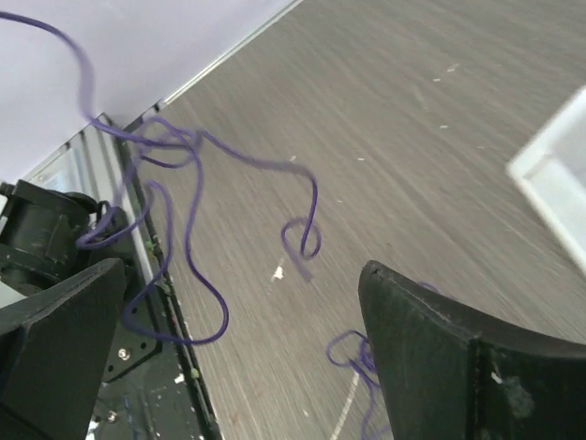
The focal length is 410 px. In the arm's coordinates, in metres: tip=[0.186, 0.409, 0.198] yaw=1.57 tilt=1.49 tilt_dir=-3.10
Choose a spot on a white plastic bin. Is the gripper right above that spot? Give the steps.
White plastic bin: at (583, 160)
Spot straight below the gripper: (357, 378)
Gap right in the picture ~ 0.174 m
Gap up in the picture ~ 0.110 m
Picture right, in the arm's axes = (cos(yaw), sin(yaw)) = (cos(1.57), sin(1.57)) = (0.001, 1.000)
Picture up, in the arm's axes = (-sin(yaw), cos(yaw)) = (-1.000, 0.001)
Move = gap right * picture right + gap up * picture up = 0.174 * (0.001, 1.000) + 0.110 * (-1.000, 0.001) = (-0.110, 0.174) m
Target = tip + move = (0.186, 0.409) + (-0.110, 0.174) = (0.076, 0.583) m
Distance to move = sqrt((-0.110)**2 + 0.174**2) = 0.206 m
Lined up (within 0.02 m)? 0.206 >= 0.02, so no
